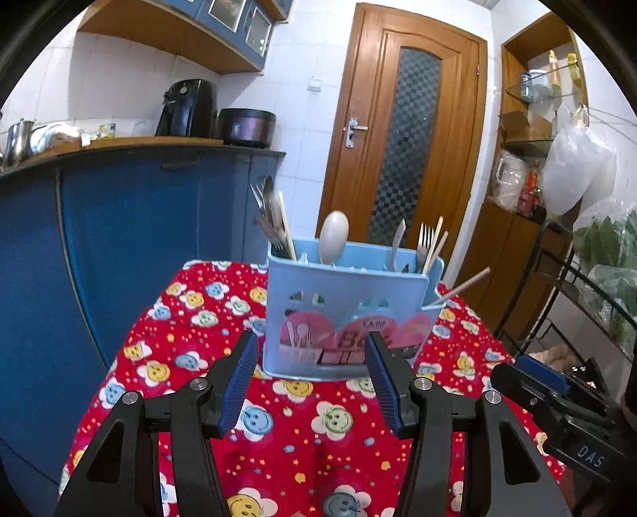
Input: Depth ordering question: the red flowered tablecloth @ (191, 333) in front of the wooden door @ (402, 139) relative to the camera?
A: No
B: Yes
Output: B: Yes
Input: Depth ordering question: the pale spoon @ (333, 236) in front of the spot at pixel (375, 140) relative to the camera?
A: Yes
B: No
Output: A: Yes
Input: Depth ordering question: the light blue utensil box @ (350, 310) in front of the spot at pixel (350, 129) relative to the camera?
A: Yes
B: No
Output: A: Yes
Input: Depth ordering question: the spot at pixel (233, 284) in front of the spot at pixel (322, 465) relative to the camera?
A: Yes
B: No
Output: B: No
Input: Depth ordering question: the spot at pixel (276, 337) in front of the spot at pixel (376, 194) relative to the camera?
A: No
B: Yes
Output: B: Yes
Input: How far off is the spot at pixel (255, 116) from whoever took this picture?
A: 999 millimeters
B: 122 millimeters
C: 245 millimeters
D: 495 millimeters
Output: A: 999 millimeters
Input: I'm wondering how far the light blue utensil box @ (350, 310) is from the spot at pixel (276, 337).
A: 77 millimeters
B: 50 millimeters
Output: A: 77 millimeters
Input: Not the pixel distance, the real one: how far is the red flowered tablecloth @ (191, 333) from the wooden door @ (402, 139)?
A: 1374 millimeters
B: 14181 millimeters
C: 2991 millimeters
D: 6513 millimeters
Output: A: 1374 millimeters
